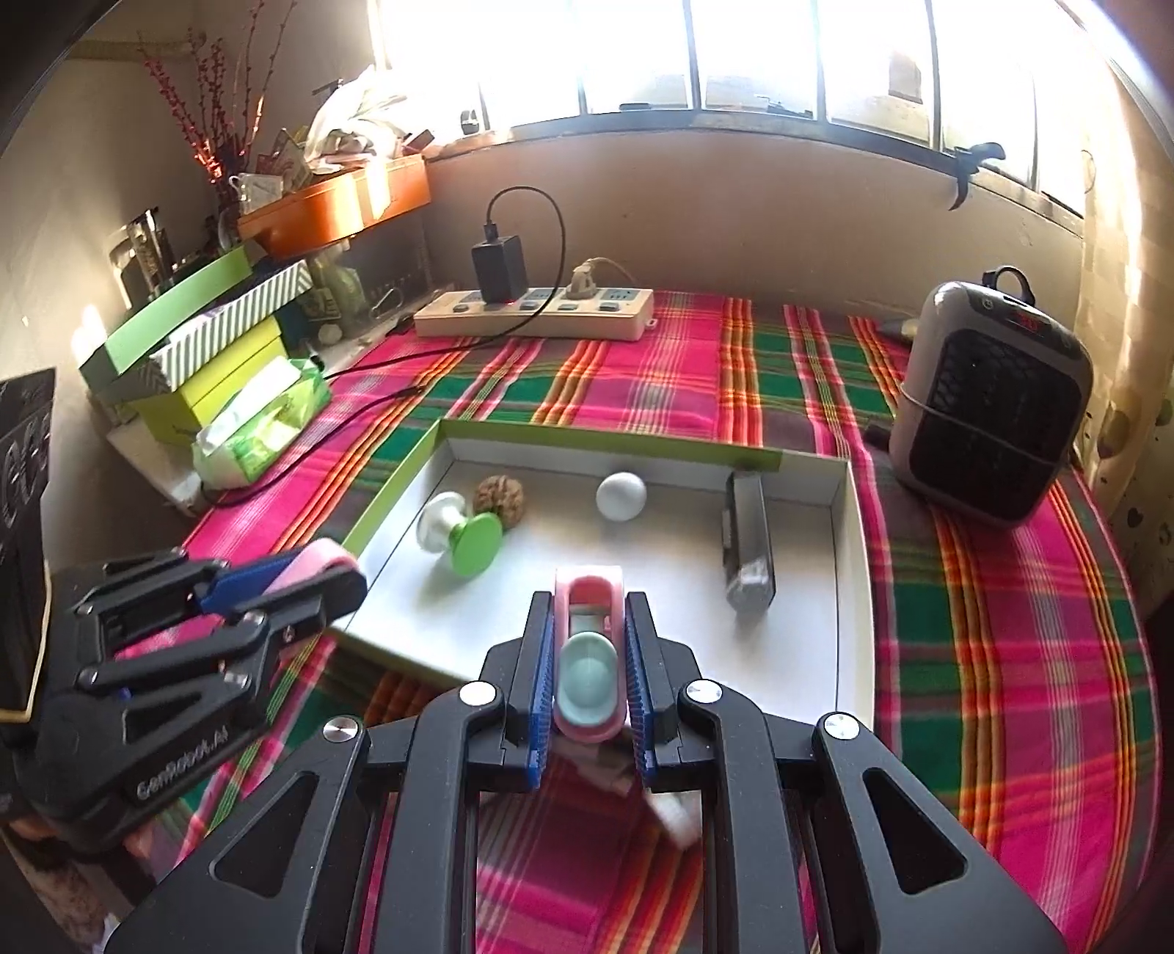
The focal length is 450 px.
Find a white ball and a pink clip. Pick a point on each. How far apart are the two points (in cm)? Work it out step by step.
White ball: at (621, 494), depth: about 22.5 cm
Pink clip: at (577, 584), depth: about 11.4 cm
Difference in the image plane: about 3.0 cm
Depth difference = 22.5 - 11.4 = 11.1 cm
Total distance = sqrt(difference in the image plane^2 + depth difference^2) = sqrt(3.0^2 + 11.1^2) = 11.5 cm
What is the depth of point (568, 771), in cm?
15.3
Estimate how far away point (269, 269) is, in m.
0.428
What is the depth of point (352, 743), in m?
0.061
